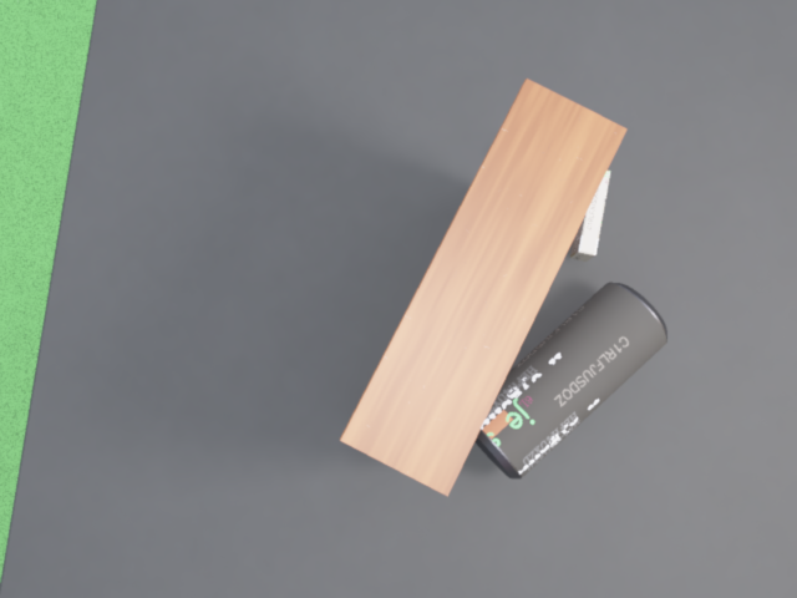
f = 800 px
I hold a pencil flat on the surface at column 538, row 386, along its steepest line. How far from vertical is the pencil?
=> 67 degrees
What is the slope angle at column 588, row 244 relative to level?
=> 1 degree
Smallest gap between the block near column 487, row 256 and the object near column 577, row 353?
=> 7 mm
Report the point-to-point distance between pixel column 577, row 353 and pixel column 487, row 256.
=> 152 mm
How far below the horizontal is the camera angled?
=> 82 degrees
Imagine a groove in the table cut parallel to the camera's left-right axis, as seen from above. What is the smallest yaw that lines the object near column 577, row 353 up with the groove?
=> 41 degrees
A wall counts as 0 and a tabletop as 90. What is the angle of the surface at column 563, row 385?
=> 88 degrees
